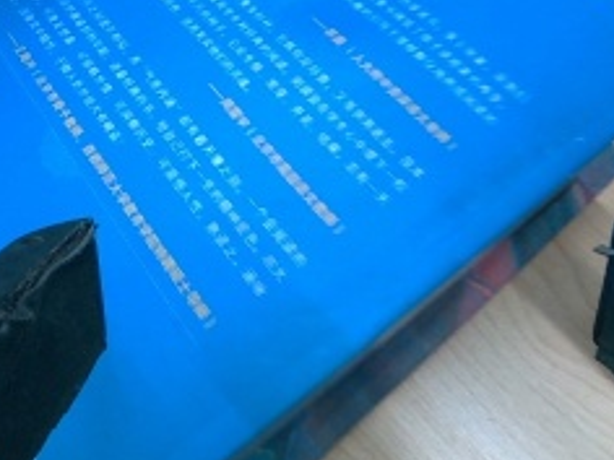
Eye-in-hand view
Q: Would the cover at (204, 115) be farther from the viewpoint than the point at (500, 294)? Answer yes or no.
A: No.
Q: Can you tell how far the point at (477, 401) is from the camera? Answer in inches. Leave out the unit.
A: 8.3
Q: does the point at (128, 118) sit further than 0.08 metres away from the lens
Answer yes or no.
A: Yes.
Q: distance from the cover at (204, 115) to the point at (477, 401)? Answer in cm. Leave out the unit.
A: 14.4
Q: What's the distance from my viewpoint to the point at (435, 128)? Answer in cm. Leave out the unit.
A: 14.4
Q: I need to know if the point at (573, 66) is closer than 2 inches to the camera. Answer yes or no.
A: No.
